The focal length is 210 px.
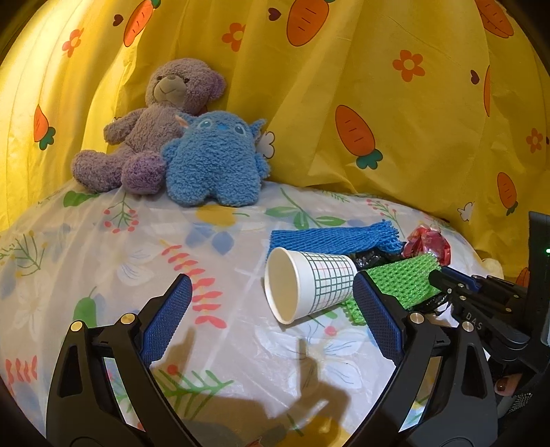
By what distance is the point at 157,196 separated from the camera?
12.75 inches

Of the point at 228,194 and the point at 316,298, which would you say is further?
the point at 228,194

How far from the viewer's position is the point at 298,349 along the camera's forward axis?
0.16m

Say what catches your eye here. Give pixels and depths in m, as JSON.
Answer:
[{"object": "paper cup", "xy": [309, 283], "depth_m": 0.161}]

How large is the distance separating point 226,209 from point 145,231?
0.13m

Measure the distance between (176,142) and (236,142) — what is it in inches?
4.35

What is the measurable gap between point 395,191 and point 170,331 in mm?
510

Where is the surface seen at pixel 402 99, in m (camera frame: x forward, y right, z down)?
(0.340, 0.286, -0.263)

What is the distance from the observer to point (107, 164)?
0.987 ft

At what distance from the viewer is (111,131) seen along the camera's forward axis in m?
0.35

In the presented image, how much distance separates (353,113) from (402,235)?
27.8 centimetres

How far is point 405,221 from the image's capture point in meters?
0.39

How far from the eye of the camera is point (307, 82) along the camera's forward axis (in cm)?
30.1

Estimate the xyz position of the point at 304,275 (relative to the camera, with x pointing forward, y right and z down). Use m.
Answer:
(0.162, 0.026, 0.045)

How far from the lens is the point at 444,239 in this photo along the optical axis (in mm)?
251

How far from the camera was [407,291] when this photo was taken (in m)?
0.18

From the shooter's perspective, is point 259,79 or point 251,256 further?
point 259,79

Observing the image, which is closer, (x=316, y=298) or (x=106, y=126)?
(x=316, y=298)
